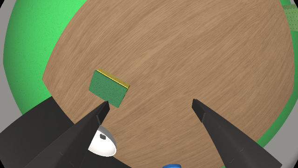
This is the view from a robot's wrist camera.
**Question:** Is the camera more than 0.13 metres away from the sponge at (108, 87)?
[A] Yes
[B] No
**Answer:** [A]

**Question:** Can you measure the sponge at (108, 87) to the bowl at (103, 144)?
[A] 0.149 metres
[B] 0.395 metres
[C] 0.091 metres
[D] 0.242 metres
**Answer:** [D]

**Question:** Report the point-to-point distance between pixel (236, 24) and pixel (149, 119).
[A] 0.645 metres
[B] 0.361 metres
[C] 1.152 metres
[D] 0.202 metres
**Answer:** [B]

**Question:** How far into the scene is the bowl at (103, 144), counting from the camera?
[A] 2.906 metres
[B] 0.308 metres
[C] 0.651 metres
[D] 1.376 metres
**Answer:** [B]

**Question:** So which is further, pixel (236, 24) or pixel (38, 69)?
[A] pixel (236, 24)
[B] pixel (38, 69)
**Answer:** [B]

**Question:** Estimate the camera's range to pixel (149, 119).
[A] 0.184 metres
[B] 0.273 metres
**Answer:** [B]

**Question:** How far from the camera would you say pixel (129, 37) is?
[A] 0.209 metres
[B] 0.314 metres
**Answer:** [A]

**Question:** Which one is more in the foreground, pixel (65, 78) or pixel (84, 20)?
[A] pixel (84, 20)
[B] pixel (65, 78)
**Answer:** [A]

